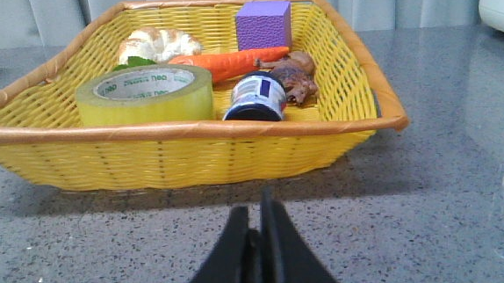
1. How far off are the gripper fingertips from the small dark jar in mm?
212
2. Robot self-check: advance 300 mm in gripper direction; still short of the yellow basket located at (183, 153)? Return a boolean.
false
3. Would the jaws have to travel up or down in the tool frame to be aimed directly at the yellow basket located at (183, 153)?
down
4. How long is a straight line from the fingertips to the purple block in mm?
418
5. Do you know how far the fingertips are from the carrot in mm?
366
